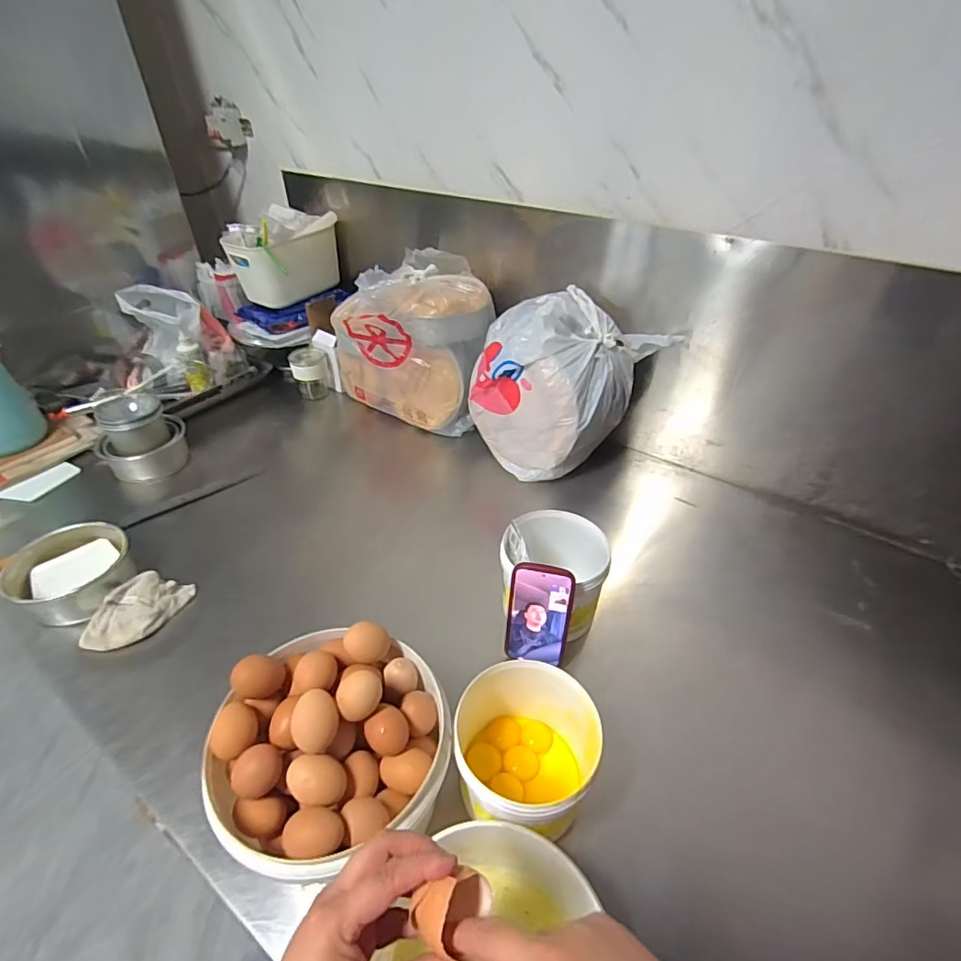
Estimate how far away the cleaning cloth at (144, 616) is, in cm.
76.9
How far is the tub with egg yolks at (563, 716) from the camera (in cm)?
57.8
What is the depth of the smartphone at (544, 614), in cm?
68.4
